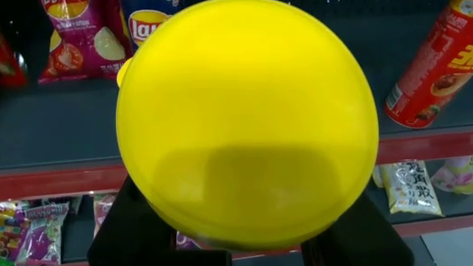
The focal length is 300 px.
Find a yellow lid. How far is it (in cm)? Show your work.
Pixel: (246, 118)
Edges: (154, 32), (339, 217)
Span in the image = √((339 − 154)² + (217 − 32)²) = 262 px
Physical span ≈ 6.3 cm
Depth = focal length × physical span ÷ span in the image = 300 × 6.3 ÷ 262 = 7.2 cm
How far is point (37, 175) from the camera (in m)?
0.378
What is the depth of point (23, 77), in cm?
48.9
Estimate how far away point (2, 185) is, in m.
0.382
